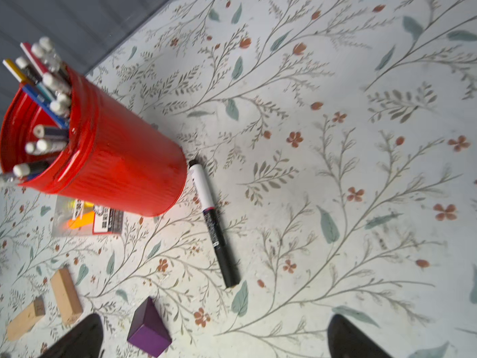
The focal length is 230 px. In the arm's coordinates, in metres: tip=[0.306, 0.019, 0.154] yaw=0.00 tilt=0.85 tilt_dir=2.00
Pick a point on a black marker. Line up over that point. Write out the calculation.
Black marker: pixel (230, 275)
Going straight down, the gripper lands at: (277, 293)
Offset right in the image ≈ -0.044 m
Offset up in the image ≈ 0.015 m
Image right, in the arm's axes = (cos(yaw), sin(yaw)) = (cos(0.00), sin(0.00)) = (1.000, 0.000)
Image up, in the arm's axes = (-sin(yaw), cos(yaw)) = (0.000, 1.000)
Move = offset right × image right + offset up × image up = -0.044 × (1.000, 0.000) + 0.015 × (0.000, 1.000) = (-0.044, 0.015) m
Goal = tip + move = (0.306, 0.019) + (-0.044, 0.015) = (0.262, 0.034) m
Length of the move = √((-0.044)² + 0.015²) = 0.046 m
Lined up before moving (within 0.02 m)? 0.046 ≥ 0.02, so no
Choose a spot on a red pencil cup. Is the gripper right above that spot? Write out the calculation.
Red pencil cup: pixel (120, 166)
Going straight down, the gripper lands at: (277, 293)
Offset right in the image ≈ -0.115 m
Offset up in the image ≈ 0.107 m
Image right, in the arm's axes = (cos(yaw), sin(yaw)) = (cos(0.00), sin(0.00)) = (1.000, 0.000)
Image up, in the arm's axes = (-sin(yaw), cos(yaw)) = (0.000, 1.000)
Move = offset right × image right + offset up × image up = -0.115 × (1.000, 0.000) + 0.107 × (0.000, 1.000) = (-0.115, 0.107) m
Goal = tip + move = (0.306, 0.019) + (-0.115, 0.107) = (0.191, 0.126) m
Length of the move = √((-0.115)² + 0.107²) = 0.157 m
Lined up (within 0.02 m)? 0.157 ≥ 0.02, so no
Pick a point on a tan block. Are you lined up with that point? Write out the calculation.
Tan block: pixel (67, 298)
Going straight down, the gripper lands at: (277, 293)
Offset right in the image ≈ -0.297 m
Offset up in the image ≈ -0.015 m
Image right, in the arm's axes = (cos(yaw), sin(yaw)) = (cos(0.00), sin(0.00)) = (1.000, 0.000)
Image up, in the arm's axes = (-sin(yaw), cos(yaw)) = (0.000, 1.000)
Move = offset right × image right + offset up × image up = -0.297 × (1.000, 0.000) + (-0.015) × (0.000, 1.000) = (-0.297, -0.015) m
Goal = tip + move = (0.306, 0.019) + (-0.297, -0.015) = (0.009, 0.004) m
Length of the move = √((-0.297)² + (-0.015)²) = 0.297 m
Lined up (within 0.02 m)? 0.297 ≥ 0.02, so no
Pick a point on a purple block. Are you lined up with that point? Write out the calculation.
Purple block: pixel (150, 337)
Going straight down, the gripper lands at: (277, 293)
Offset right in the image ≈ -0.139 m
Offset up in the image ≈ -0.046 m
Image right, in the arm's axes = (cos(yaw), sin(yaw)) = (cos(0.00), sin(0.00)) = (1.000, 0.000)
Image up, in the arm's axes = (-sin(yaw), cos(yaw)) = (0.000, 1.000)
Move = offset right × image right + offset up × image up = -0.139 × (1.000, 0.000) + (-0.046) × (0.000, 1.000) = (-0.139, -0.046) m
Goal = tip + move = (0.306, 0.019) + (-0.139, -0.046) = (0.167, -0.027) m
Length of the move = √((-0.139)² + (-0.046)²) = 0.146 m
Lined up (within 0.02 m)? 0.146 ≥ 0.02, so no
